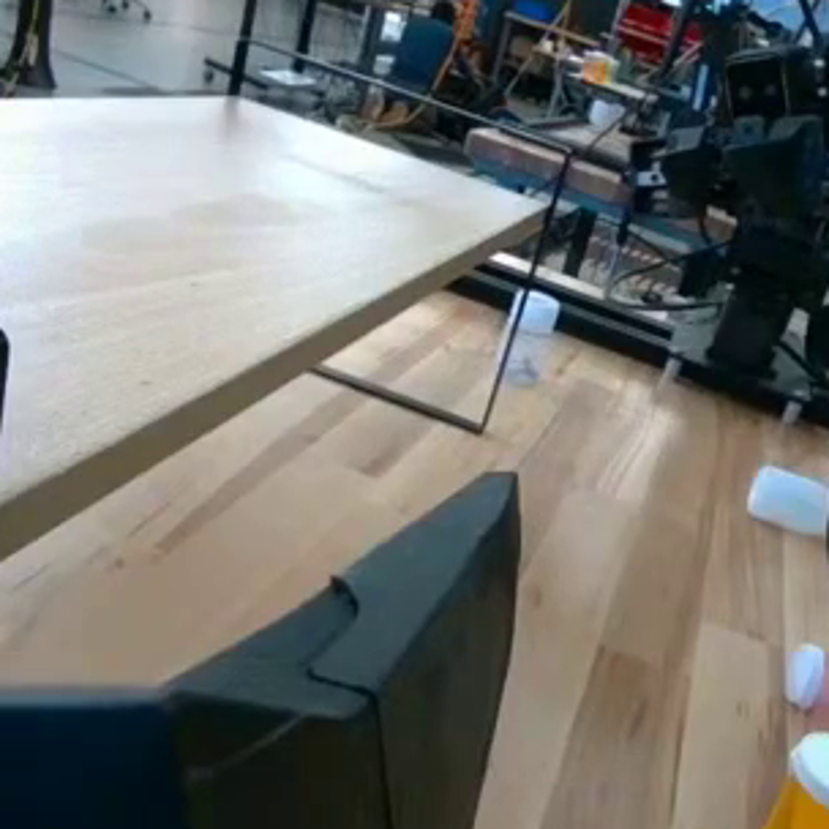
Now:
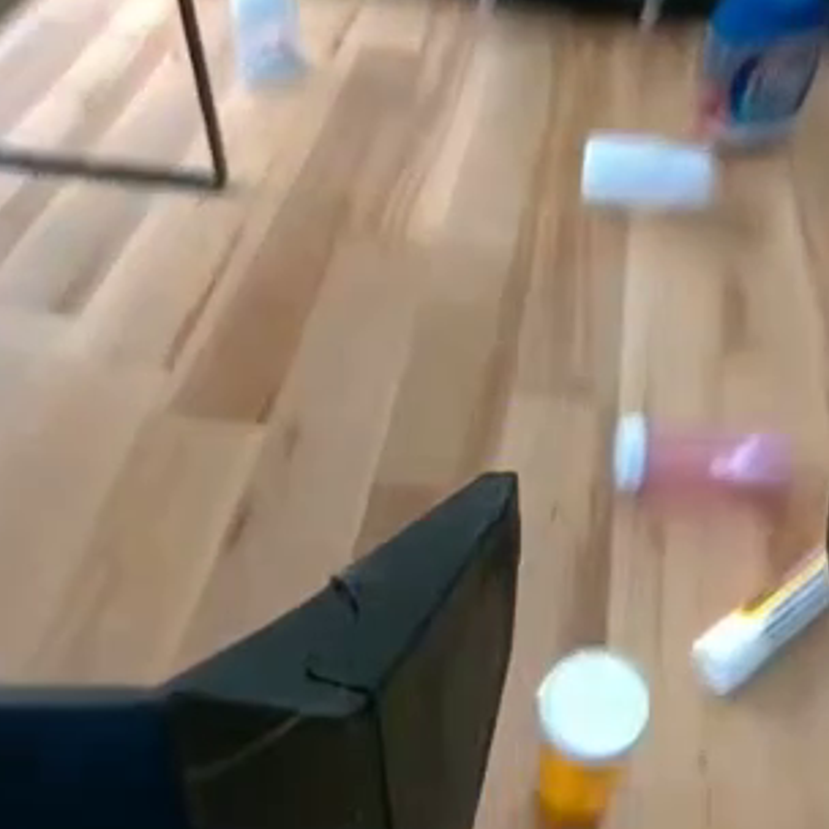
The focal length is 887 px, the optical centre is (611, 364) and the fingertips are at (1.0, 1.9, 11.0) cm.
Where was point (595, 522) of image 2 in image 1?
[773, 721]
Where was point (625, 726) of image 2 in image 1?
out of view
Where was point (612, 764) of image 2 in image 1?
out of view
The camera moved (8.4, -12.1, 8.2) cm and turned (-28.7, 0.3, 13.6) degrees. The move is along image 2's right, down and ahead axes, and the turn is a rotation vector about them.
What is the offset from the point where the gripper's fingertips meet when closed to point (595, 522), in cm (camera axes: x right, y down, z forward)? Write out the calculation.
Same point in image 1: (773, 721)
Lens distortion: small
Without the rotation = (773, 721) rotated by (28.7, -0.3, -13.6) degrees = (783, 218)
Shift in y = 218 − 522 = -304 px
Pixels from centre = 218 − 364 = -146 px
Depth = (focal length × move down − pixels from centre × move ahead) / shift = (887 × (-12.1) − (-146) × 8.2) / (-304) = (-10732.7 − (-1197.2)) / (-304) = -9535.5 / (-304) = 31.4 cm
Right of the camera = (x − centre x) × depth / focal length = (595 − 611) × 31.4 / 887 = -0.6 cm
Down from the camera = (y − centre y) × depth / focal length = (522 − 364) × 31.4 / 887 = 5.6 cm
From the fingertips = (right, down, depth) − fingertips = (-0.6, 5.6, 31.4) − (1.0, 1.9, 11.0) = (-1.6, 3.7, 20.4) cm
Is that point where the fingertips would close? no
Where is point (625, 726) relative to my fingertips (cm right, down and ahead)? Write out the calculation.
Same point in image 1: out of view, so can't triangulate
Depth by eye ≈ 20.8 cm
Right of the camera = (x − centre x) × depth / focal length = (625 − 611) × 20.8 / 887 = 0.3 cm
Down from the camera = (y − centre y) × depth / focal length = (726 − 364) × 20.8 / 887 = 8.5 cm
From the fingertips = (right, down, depth) − fingertips = (0.3, 8.5, 20.8) − (1.0, 1.9, 11.0) = (-0.7, 6.6, 9.8) cm
Is that point where the fingertips would close? no
